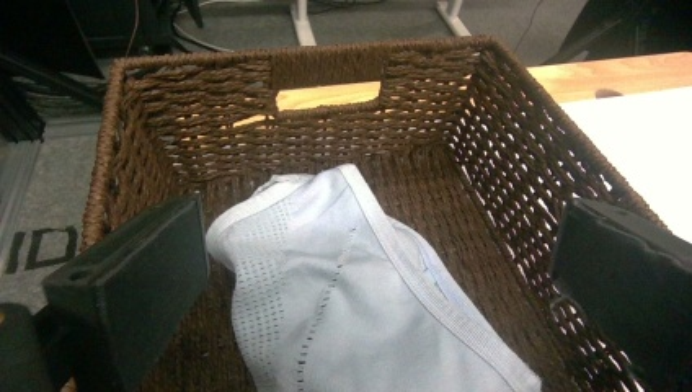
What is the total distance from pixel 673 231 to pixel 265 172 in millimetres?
378

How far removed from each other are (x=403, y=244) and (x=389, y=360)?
8.1 cm

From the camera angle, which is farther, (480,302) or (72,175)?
(72,175)

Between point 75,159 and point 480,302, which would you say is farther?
point 75,159

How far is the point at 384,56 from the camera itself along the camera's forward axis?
0.809 ft

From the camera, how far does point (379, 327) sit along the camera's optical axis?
0.626ft

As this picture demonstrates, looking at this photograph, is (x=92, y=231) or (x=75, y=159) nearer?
(x=92, y=231)

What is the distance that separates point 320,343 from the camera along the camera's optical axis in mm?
171

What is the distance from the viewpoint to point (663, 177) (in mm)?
367

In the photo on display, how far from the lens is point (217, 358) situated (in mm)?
222

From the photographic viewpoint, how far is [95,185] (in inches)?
6.03

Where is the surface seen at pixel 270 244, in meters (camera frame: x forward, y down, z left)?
(0.208, 0.028, 0.044)

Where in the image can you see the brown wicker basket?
(523,123)

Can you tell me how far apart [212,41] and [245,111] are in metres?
1.434

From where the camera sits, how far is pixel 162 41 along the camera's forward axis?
130.0 cm

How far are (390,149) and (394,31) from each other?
4.952ft

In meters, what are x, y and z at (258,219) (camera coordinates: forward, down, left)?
(0.221, 0.014, 0.054)

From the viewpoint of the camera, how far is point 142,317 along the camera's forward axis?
0.215 ft
